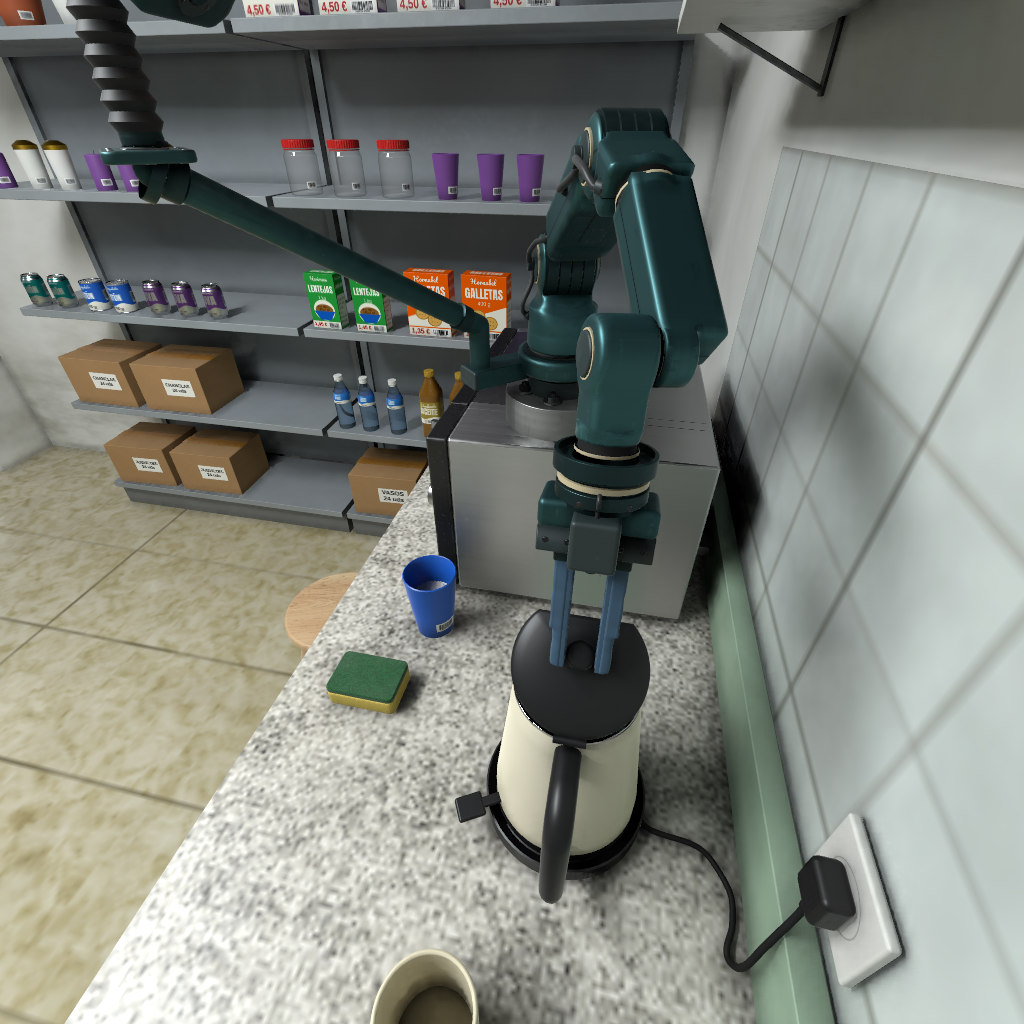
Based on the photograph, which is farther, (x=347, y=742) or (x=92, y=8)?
(x=347, y=742)

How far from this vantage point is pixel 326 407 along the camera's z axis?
7.363 feet

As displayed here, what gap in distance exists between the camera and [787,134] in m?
0.856

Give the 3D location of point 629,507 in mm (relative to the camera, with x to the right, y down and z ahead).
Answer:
(75, -3, 333)

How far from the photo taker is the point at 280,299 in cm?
214.1

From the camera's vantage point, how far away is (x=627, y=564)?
366 mm

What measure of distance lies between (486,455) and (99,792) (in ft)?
5.372

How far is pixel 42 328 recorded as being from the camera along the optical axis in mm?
2603

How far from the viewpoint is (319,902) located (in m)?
0.527

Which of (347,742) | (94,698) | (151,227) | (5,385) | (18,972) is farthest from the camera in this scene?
(5,385)

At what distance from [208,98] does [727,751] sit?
2506mm

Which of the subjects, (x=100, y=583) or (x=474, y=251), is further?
(x=100, y=583)

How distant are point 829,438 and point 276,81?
2.164 metres

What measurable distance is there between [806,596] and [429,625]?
0.494 meters

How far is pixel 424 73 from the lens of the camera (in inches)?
65.73

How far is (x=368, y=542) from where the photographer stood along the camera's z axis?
2376 millimetres

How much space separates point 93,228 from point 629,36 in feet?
7.364

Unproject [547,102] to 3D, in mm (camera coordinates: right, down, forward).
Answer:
(112, -1291, 1647)

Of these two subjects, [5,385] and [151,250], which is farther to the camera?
[5,385]

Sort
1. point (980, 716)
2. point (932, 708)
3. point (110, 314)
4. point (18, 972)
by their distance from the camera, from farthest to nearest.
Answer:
point (110, 314), point (18, 972), point (932, 708), point (980, 716)

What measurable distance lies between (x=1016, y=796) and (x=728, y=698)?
16.47 inches

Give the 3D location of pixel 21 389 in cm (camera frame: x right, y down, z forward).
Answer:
(-270.3, -67.5, 287.9)

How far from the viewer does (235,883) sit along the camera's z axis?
0.540 m
